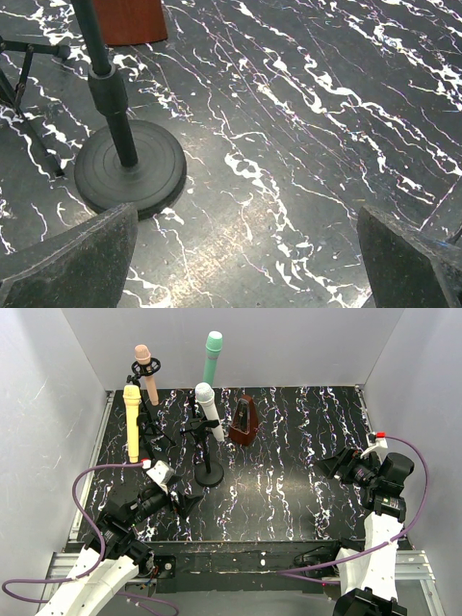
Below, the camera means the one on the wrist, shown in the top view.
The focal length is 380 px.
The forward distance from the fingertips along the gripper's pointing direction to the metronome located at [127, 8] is 336 mm.
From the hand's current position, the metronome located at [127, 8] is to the left.
